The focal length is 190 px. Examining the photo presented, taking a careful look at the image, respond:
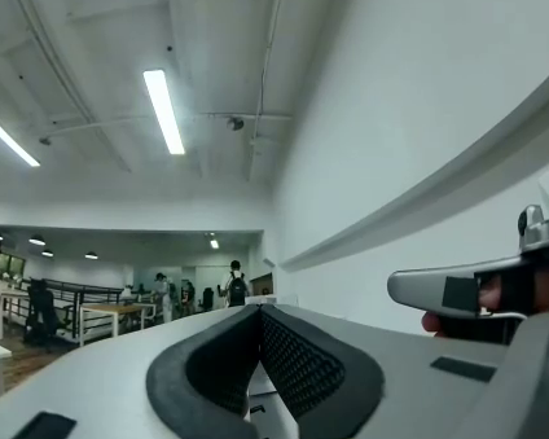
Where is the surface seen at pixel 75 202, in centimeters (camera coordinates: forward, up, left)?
(270.3, 27.6, 381.4)

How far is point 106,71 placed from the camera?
143.0 centimetres

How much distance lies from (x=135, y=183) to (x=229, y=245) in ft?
8.801

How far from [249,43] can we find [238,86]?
1.715 ft

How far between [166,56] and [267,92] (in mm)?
1186

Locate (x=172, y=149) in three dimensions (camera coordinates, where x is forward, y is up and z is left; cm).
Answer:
(216.1, 87.2, 126.3)

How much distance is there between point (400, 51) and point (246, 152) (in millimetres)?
2563

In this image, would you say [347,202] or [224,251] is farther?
[224,251]

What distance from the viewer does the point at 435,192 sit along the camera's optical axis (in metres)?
0.778

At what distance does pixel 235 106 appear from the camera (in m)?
2.213

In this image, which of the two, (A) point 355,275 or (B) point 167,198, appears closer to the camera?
(A) point 355,275

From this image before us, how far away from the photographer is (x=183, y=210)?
3.181 m

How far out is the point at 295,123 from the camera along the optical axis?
2140 millimetres

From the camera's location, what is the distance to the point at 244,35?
139.7cm

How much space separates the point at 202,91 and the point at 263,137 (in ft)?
3.227

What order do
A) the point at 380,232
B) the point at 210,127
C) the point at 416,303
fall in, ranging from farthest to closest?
the point at 210,127
the point at 380,232
the point at 416,303

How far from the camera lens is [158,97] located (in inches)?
56.86

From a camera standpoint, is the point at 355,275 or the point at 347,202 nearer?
the point at 347,202

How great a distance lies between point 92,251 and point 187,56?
5.102 meters

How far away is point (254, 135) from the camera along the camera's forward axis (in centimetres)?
235.3

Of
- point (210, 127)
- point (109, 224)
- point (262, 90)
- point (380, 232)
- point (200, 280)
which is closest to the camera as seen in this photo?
point (380, 232)

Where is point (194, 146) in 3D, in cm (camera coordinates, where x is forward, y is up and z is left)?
(271.5, 110.7, 120.7)

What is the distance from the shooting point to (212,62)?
162.2 cm
